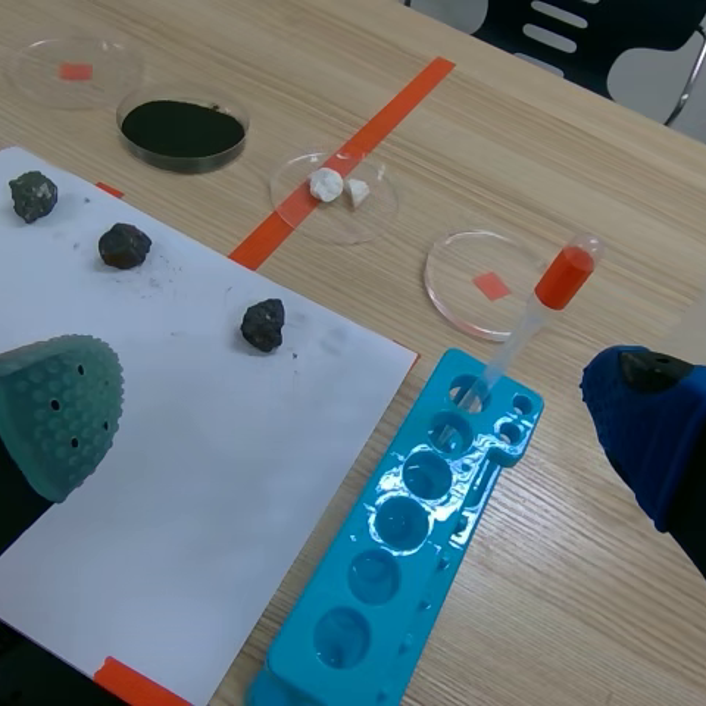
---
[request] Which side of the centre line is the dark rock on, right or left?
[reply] Left
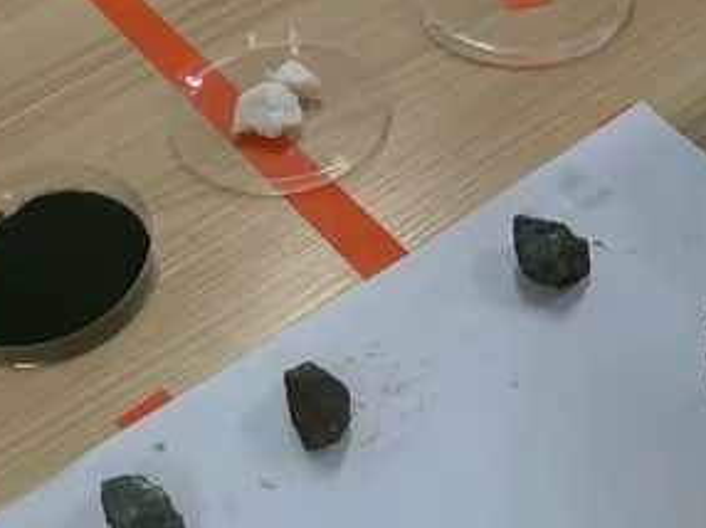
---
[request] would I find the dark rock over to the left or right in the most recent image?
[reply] Left
